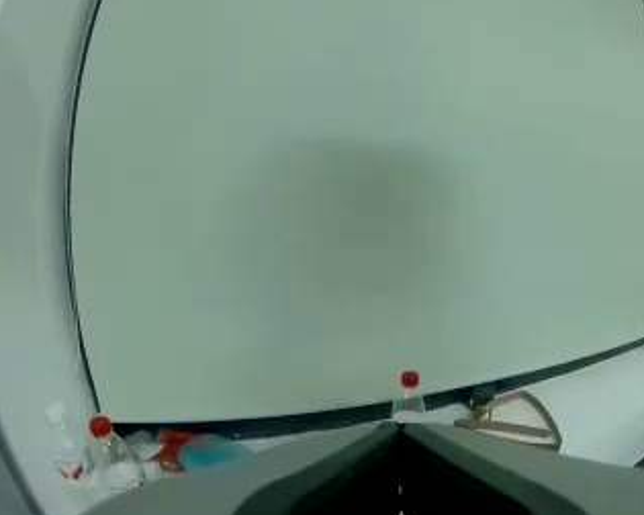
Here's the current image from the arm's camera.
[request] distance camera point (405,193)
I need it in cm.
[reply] 58.2
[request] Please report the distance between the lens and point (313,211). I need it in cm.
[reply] 56.5
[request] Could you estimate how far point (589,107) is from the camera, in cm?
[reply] 61.9
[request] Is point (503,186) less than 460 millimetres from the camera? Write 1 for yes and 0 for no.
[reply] 0
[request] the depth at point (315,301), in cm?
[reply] 58.2
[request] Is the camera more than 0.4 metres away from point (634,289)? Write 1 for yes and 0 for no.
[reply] 1
